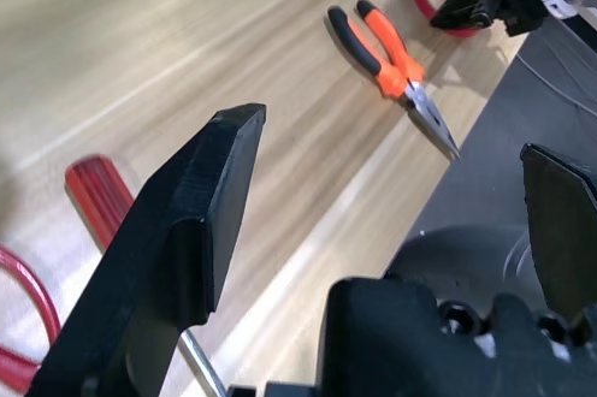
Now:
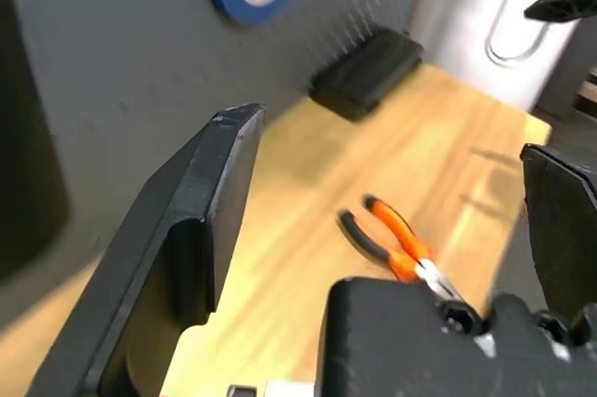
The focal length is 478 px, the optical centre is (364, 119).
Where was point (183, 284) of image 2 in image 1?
on the gripper
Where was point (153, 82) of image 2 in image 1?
out of view
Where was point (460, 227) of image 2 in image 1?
[453, 60]
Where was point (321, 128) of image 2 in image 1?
out of view
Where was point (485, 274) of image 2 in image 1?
[471, 111]
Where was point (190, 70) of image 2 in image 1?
out of view
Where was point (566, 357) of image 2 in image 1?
on the gripper
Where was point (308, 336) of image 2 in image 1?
[281, 125]
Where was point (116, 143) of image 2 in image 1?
out of view
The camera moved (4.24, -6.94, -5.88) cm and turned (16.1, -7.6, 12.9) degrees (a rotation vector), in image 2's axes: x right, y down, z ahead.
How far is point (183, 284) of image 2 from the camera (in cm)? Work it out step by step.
Match in image 1: it moves with the camera, so can't triangulate
Estimated depth: about 8.3 cm
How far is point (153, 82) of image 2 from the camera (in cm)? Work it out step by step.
Match in image 1: out of view, so can't triangulate
Estimated depth: about 33.6 cm
